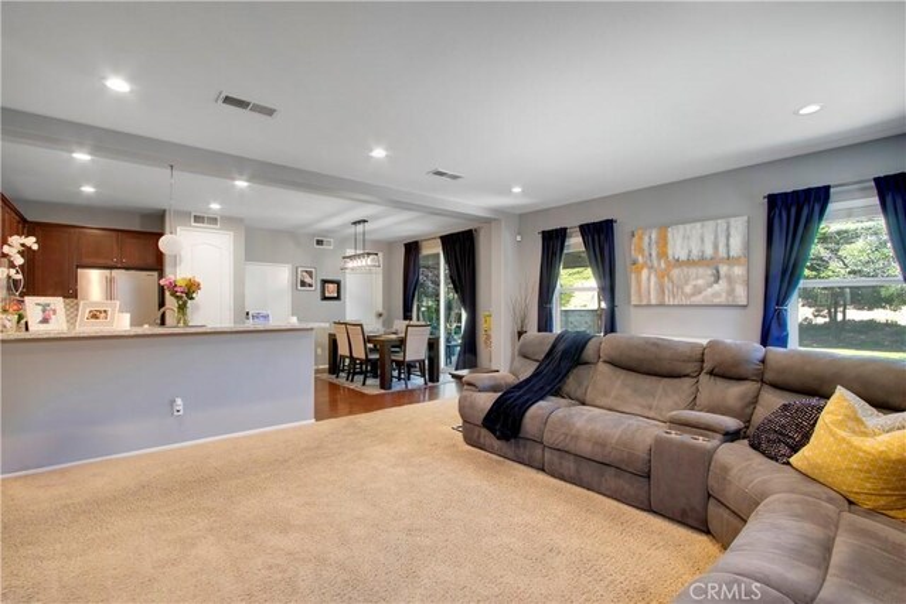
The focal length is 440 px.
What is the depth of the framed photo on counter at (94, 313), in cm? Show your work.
Edges: (77, 315), (117, 315)
Actual size ≈ 33.7 cm
Apparent size = 117 − 77 = 40 px
Depth = focal length × actual size / apparent size = 440 × 33.7 / 40 = 370.7 cm
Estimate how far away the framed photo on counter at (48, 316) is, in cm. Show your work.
Edges: (25, 314), (65, 314)
Actual size ≈ 32.4 cm
Apparent size = 65 − 25 = 40 px
Depth = focal length × actual size / apparent size = 440 × 32.4 / 40 = 356.4 cm
